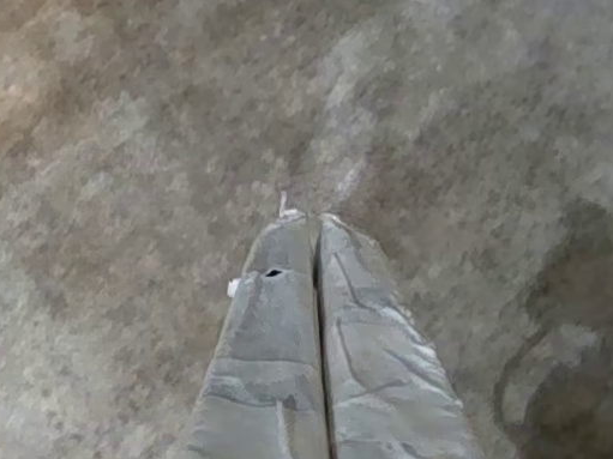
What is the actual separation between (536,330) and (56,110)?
0.399m

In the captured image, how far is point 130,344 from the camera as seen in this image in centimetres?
57.5

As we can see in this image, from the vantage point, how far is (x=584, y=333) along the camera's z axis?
0.595 metres

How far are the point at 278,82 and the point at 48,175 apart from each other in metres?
0.189

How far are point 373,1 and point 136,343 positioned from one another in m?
0.316

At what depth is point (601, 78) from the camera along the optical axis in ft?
2.010

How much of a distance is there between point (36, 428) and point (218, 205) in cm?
21.9

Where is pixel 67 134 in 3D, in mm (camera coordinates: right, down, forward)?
(-184, -72, 586)

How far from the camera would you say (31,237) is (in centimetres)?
57.8

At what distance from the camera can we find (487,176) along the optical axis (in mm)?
601

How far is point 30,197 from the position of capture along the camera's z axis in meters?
0.581

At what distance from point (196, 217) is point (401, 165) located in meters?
0.159

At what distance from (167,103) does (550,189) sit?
0.295 meters

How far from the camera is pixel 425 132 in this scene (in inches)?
23.68

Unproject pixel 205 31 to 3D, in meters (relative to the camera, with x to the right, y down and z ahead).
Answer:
(-0.079, -0.150, 0.599)

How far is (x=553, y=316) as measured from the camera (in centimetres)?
59.5

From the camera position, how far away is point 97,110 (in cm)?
58.9

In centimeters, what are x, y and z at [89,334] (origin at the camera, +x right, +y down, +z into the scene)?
(-16.6, 8.0, 57.4)
